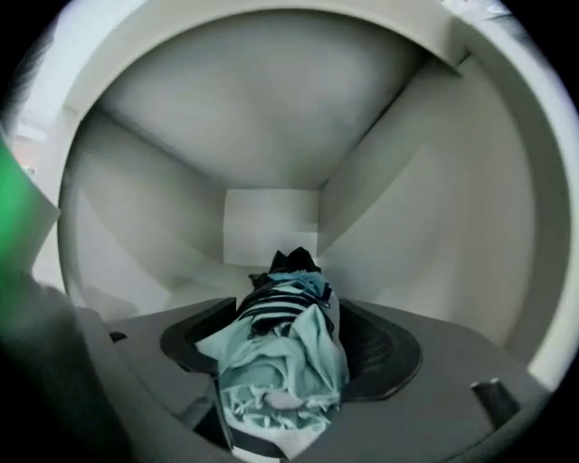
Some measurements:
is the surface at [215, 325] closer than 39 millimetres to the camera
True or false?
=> False
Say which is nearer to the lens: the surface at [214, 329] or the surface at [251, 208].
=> surface at [214, 329]
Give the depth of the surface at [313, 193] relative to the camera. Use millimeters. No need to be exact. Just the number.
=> 407
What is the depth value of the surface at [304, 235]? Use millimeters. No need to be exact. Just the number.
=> 406
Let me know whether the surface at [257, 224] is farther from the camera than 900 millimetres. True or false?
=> False
